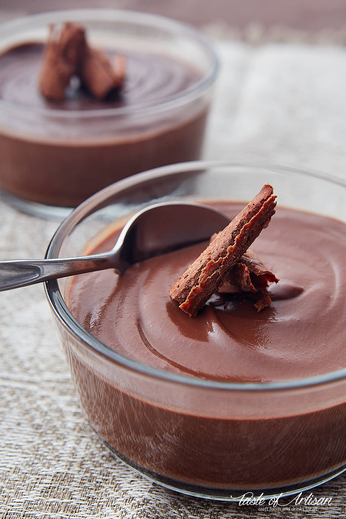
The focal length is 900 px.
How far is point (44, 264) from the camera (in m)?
0.259
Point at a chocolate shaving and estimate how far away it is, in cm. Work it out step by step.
Pixel: (223, 254)
Edges: (179, 306), (272, 188)
Size in pixels = sqrt((272 - 179)^2 + (306 - 188)^2) = 150 px
Physical size ≈ 4.3 cm
Depth = focal length * physical size / size in pixels = 900 * 4.3 / 150 = 25.8 cm
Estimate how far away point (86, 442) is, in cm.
27.7
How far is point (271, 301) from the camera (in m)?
0.265
